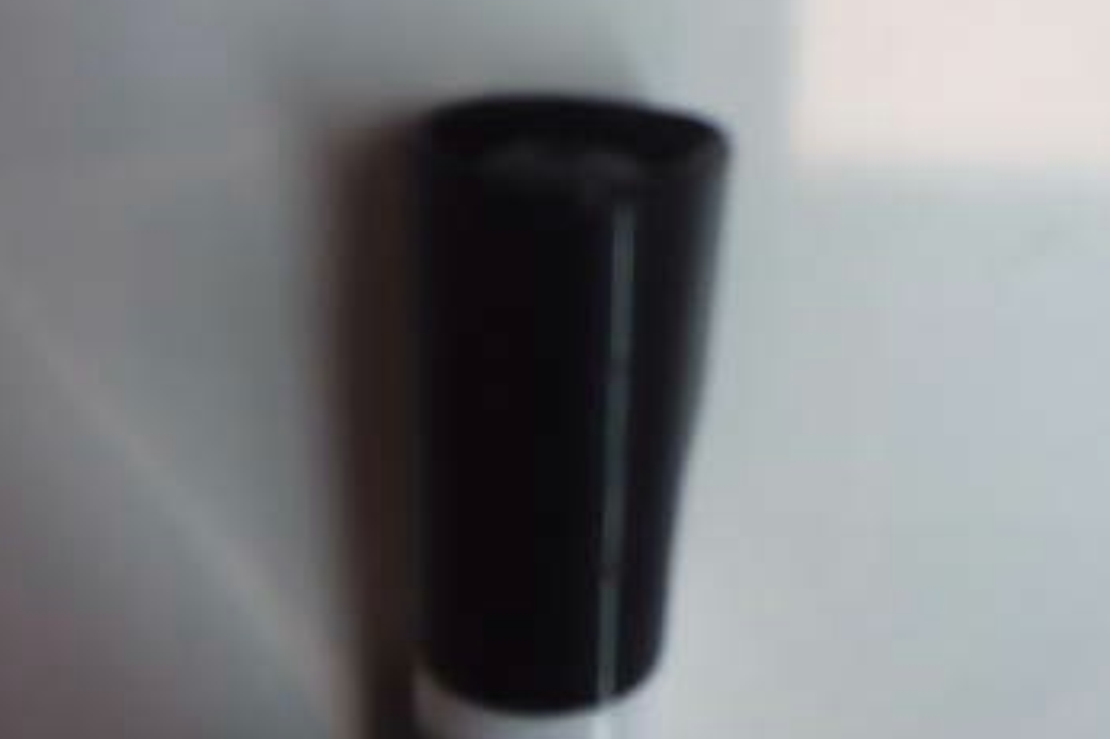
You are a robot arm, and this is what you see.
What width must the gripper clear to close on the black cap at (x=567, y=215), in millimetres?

Roughly 14 mm

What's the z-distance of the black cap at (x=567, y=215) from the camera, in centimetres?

Roughly 6.8 cm

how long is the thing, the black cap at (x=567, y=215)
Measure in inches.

Roughly 1.3 in

